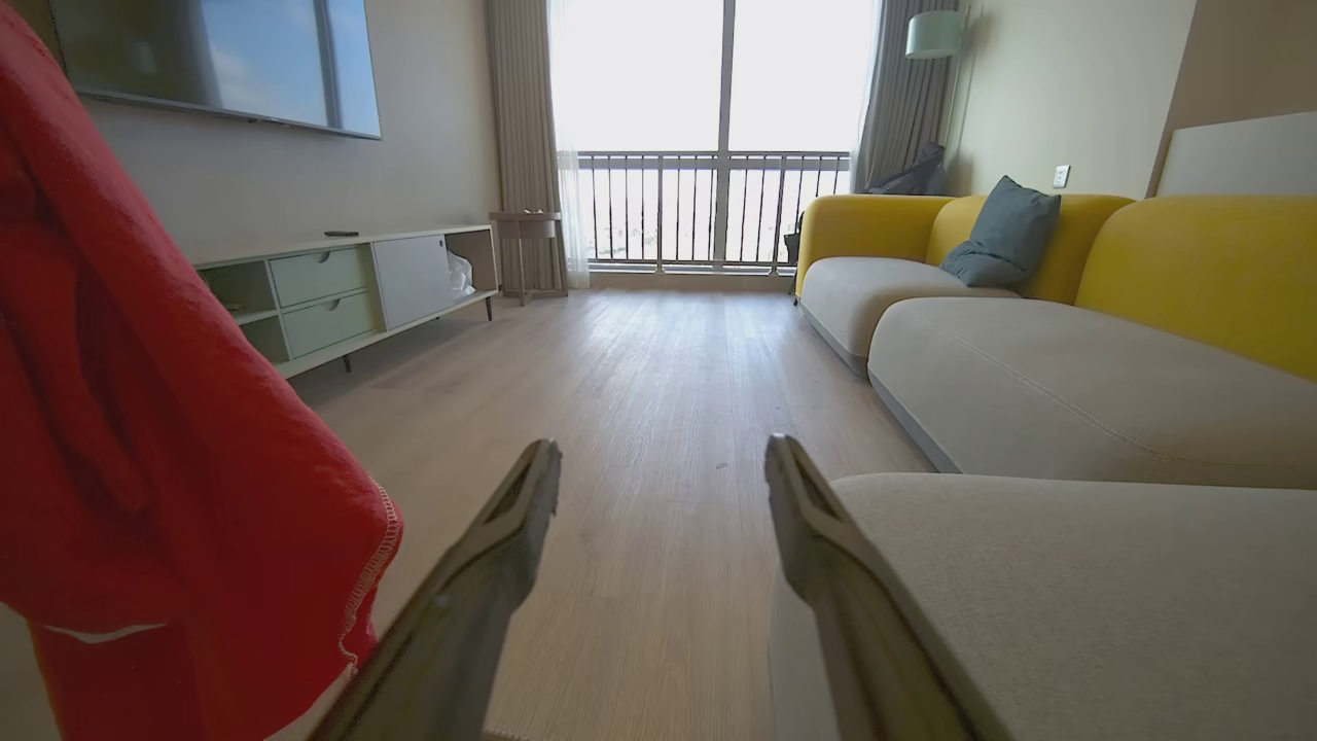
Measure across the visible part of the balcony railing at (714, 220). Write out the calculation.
Actual size ≈ 80.0 cm
Edge pixels: (714, 152), (714, 267)
Apparent size = 267 − 152 = 115 px
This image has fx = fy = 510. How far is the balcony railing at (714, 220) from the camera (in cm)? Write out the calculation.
Depth = focal length × actual size ÷ apparent size = 510 × 80.0 ÷ 115 = 354.8 cm
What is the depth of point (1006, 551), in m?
0.393
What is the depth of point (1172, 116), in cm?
151.9
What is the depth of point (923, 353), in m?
1.241
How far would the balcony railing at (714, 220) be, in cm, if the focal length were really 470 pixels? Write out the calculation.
Depth = focal length × actual size ÷ apparent size = 470 × 80.0 ÷ 115 = 327.0 cm
